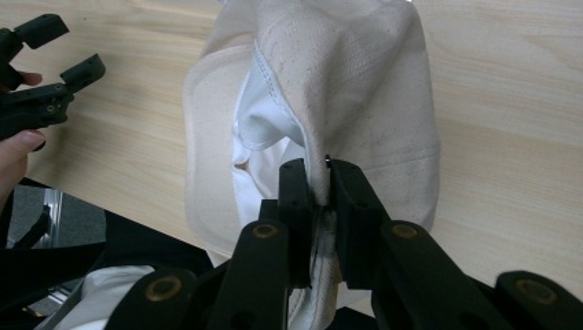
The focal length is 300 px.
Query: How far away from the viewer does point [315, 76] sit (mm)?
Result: It's roughly 94 millimeters from the lens.
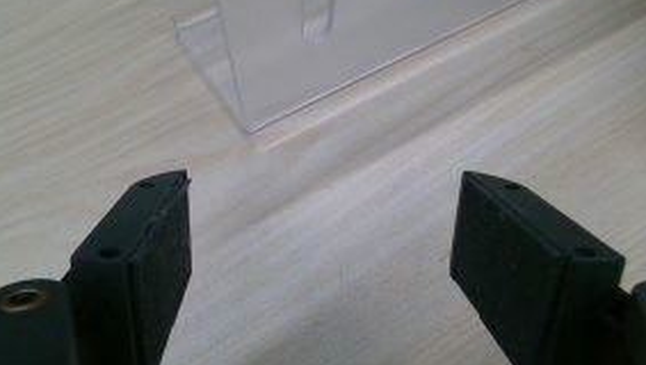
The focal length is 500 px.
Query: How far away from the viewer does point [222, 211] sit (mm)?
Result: It's roughly 152 millimeters from the lens.
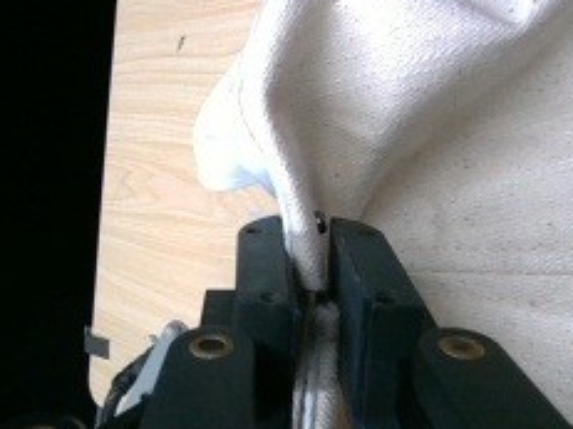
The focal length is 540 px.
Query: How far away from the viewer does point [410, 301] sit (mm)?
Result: It's roughly 77 millimeters from the lens.
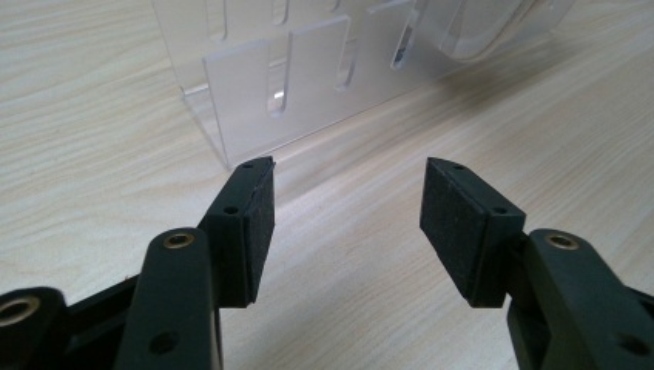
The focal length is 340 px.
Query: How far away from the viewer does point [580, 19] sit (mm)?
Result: It's roughly 302 millimeters from the lens.
